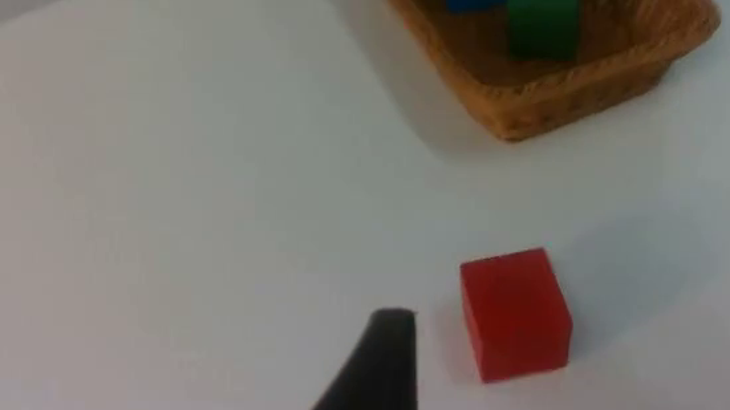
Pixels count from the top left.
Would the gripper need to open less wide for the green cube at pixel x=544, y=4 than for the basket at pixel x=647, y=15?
yes
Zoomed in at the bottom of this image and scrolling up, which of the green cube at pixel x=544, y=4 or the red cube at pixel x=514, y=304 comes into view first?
the red cube
